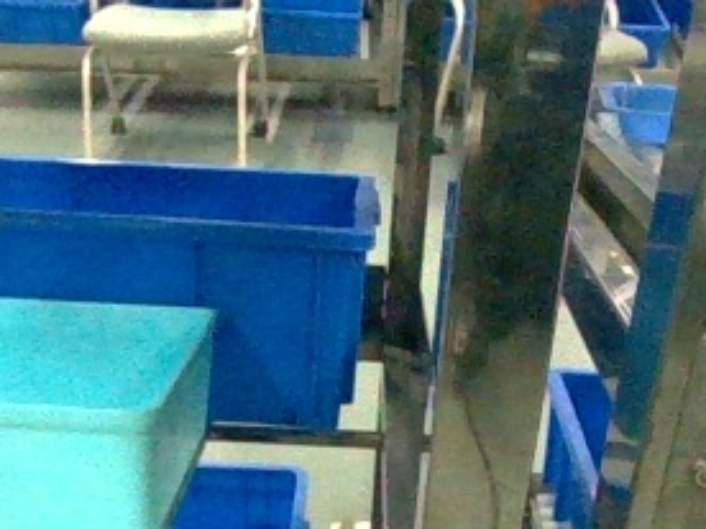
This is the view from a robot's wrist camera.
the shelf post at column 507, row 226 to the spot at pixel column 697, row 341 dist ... 3.6 inches
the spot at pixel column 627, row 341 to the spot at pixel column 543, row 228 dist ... 4.0 inches
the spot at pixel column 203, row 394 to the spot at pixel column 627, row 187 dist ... 13.7 inches
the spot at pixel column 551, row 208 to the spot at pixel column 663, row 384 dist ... 3.7 inches
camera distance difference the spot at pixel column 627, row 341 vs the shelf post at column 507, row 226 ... 3.1 inches
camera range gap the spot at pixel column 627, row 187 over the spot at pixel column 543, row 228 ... 15.6 inches
